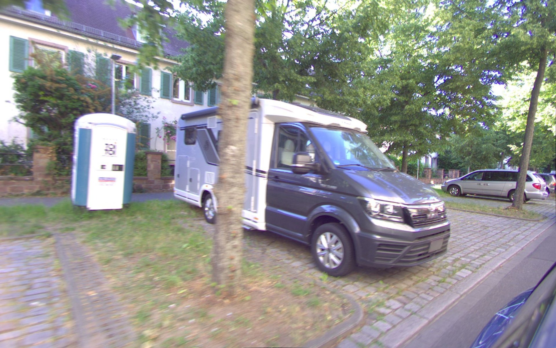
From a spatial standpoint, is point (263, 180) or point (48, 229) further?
point (48, 229)

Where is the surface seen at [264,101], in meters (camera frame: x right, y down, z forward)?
(-0.17, -1.17, 5.07)

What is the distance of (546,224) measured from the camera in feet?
28.9

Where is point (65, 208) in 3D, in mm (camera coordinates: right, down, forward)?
(-4700, 826, 6466)

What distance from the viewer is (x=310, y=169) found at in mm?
4025

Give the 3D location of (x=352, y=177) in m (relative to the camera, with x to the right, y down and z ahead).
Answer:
(1.03, 0.08, 3.80)

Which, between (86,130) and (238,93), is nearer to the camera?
(238,93)

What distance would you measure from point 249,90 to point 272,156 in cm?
228

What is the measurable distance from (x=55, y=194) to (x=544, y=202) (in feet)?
73.1

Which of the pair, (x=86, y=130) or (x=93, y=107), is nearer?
(x=86, y=130)

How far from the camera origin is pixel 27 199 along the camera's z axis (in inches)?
321

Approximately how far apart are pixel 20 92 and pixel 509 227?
47.5 ft

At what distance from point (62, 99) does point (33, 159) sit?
2.03 m

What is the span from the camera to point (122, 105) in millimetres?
13353

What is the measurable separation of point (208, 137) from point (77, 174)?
302 centimetres

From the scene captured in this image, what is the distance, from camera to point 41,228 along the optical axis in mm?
5428

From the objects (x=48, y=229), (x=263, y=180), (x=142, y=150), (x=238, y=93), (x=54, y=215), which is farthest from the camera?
(x=142, y=150)

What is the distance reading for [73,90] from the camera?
9.06 metres

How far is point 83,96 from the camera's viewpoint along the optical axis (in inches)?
365

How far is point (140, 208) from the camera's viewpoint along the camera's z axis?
715 cm

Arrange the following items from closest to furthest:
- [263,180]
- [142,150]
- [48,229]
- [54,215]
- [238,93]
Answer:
[238,93] → [263,180] → [48,229] → [54,215] → [142,150]

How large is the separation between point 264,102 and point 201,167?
276 cm

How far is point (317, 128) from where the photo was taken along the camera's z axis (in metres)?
4.66
